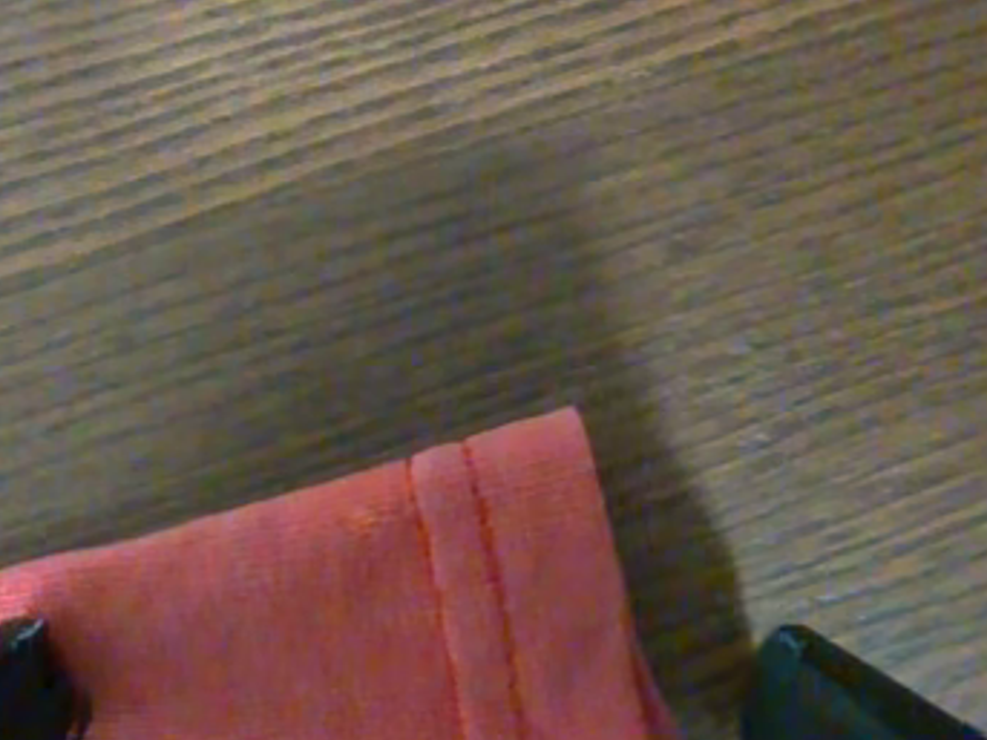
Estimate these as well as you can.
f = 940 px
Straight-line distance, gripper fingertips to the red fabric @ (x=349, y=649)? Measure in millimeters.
7 millimeters
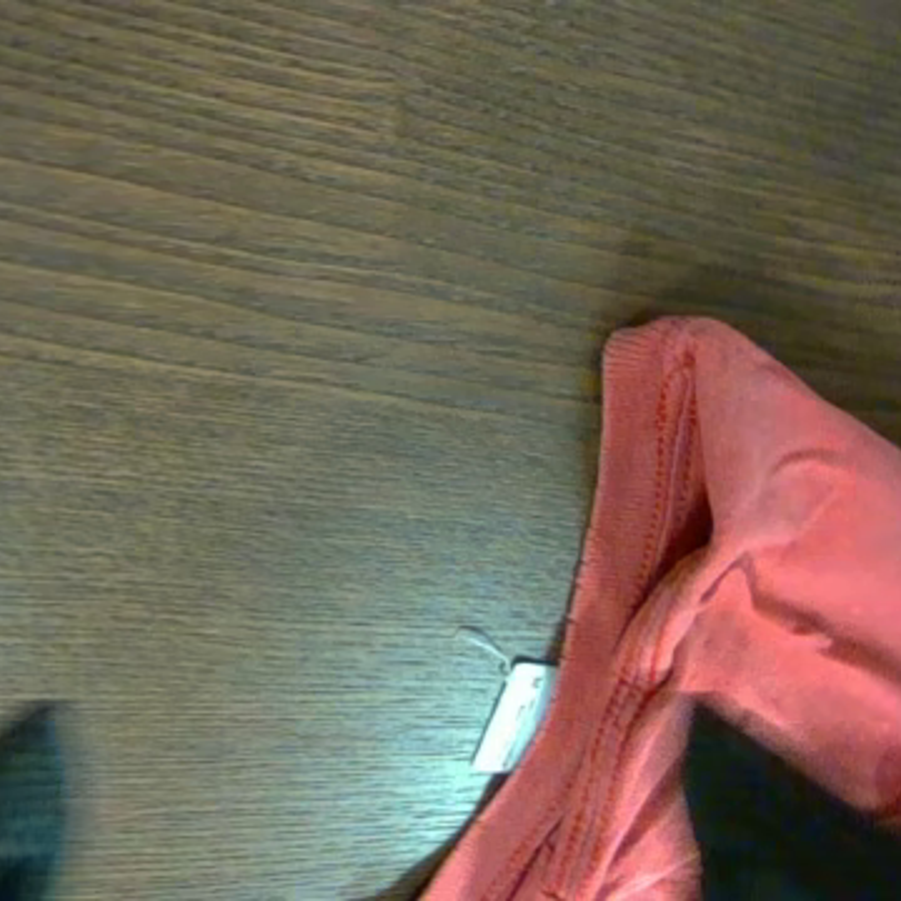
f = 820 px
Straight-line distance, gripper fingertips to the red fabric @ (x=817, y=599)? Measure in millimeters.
145 millimeters
